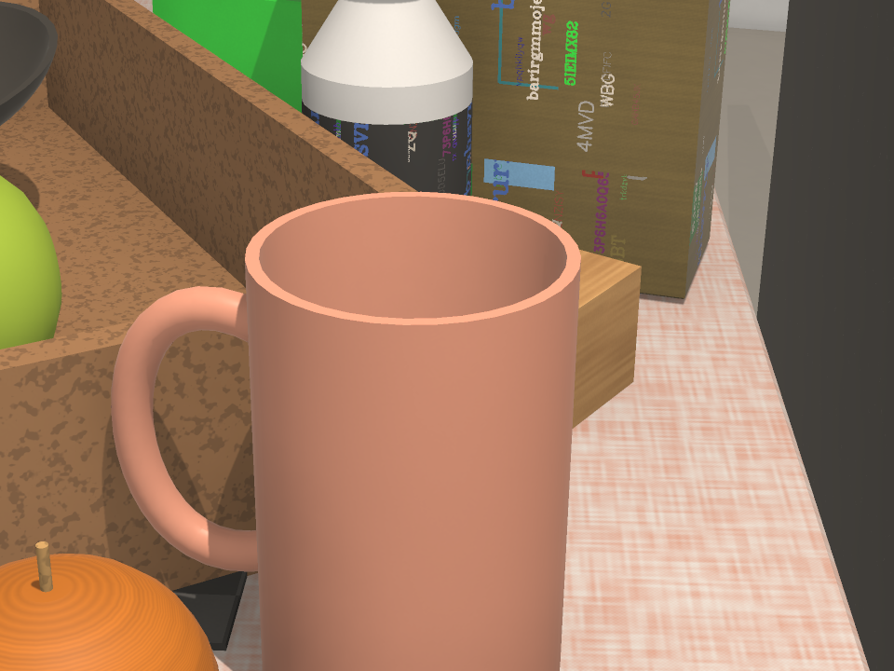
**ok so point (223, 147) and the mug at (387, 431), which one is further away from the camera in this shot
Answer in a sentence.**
That's point (223, 147).

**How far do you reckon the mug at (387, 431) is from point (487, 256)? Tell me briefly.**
Just about 0.069m.

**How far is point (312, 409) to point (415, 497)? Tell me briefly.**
About 0.028m, straight-line.

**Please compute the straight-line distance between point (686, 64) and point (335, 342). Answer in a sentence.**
That's roughly 0.263m.

